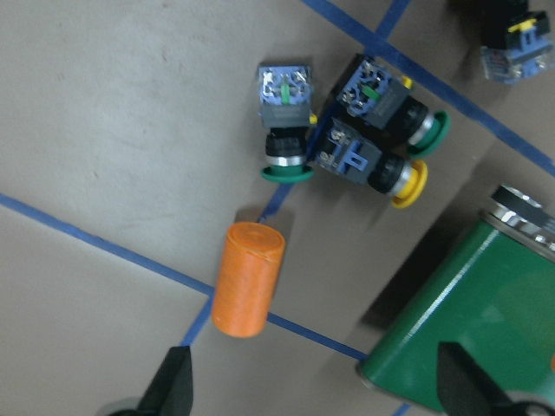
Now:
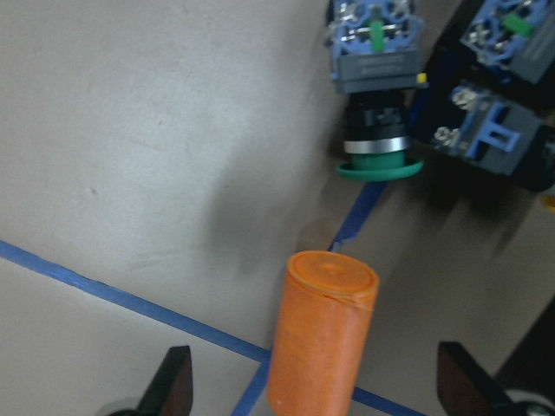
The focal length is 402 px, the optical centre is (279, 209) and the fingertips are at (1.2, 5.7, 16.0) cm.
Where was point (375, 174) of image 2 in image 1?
[283, 178]
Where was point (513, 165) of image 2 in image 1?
[365, 178]
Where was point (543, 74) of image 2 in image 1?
[386, 124]
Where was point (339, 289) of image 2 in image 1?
[257, 248]
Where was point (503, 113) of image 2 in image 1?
[359, 146]
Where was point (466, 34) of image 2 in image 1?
[339, 95]
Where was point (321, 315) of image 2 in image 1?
[245, 264]
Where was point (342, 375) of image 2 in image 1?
[258, 302]
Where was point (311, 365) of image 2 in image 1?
[238, 295]
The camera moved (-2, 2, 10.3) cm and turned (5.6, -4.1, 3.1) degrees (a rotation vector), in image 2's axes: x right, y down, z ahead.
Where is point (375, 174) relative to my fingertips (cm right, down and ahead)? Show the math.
Same point in image 1: (283, 178)
Lens distortion: small
With the camera's turn undone = (283, 178) rotated by (-5.6, 4.1, -3.1) degrees = (311, 216)
Parallax in x = 311 - 375 = -64 px
Pixels from centre = 311 - 279 = 32 px
Depth = (focal length · move right - pixels from centre · move ahead) / parallax = (402 · (-2) - 32 · 10.3) / (-64) = (-804 - 329.6) / (-64) = -1133.6 / (-64) = 17.7 cm
Right of the camera = (x - centre x) · depth / focal length = (375 - 279) · 17.7 / 402 = 4.2 cm
Down from the camera = (y - centre y) · depth / focal length = (174 - 209) · 17.7 / 402 = -1.5 cm
Offset = (right, down, depth) - fingertips = (4.2, -1.5, 17.7) - (1.2, 5.7, 16.0) = (3.0, -7.2, 1.7) cm
Is that point where the fingertips would close? no
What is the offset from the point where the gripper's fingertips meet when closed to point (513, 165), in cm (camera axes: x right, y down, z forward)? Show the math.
Same point in image 1: (365, 178)
Lens distortion: small
With the camera's turn undone = (365, 178) rotated by (-5.6, 4.1, -3.1) degrees = (394, 212)
Parallax in x = 394 - 513 = -119 px
Pixels from centre = 394 - 279 = 115 px
Depth = (focal length · move right - pixels from centre · move ahead) / parallax = (402 · (-2) - 115 · 10.3) / (-119) = (-804 - 1184.5) / (-119) = -1988.5 / (-119) = 16.7 cm
Right of the camera = (x - centre x) · depth / focal length = (513 - 279) · 16.7 / 402 = 9.7 cm
Down from the camera = (y - centre y) · depth / focal length = (165 - 209) · 16.7 / 402 = -1.8 cm
Offset = (right, down, depth) - fingertips = (9.7, -1.8, 16.7) - (1.2, 5.7, 16.0) = (8.5, -7.5, 0.7) cm
Is that point where the fingertips would close? no
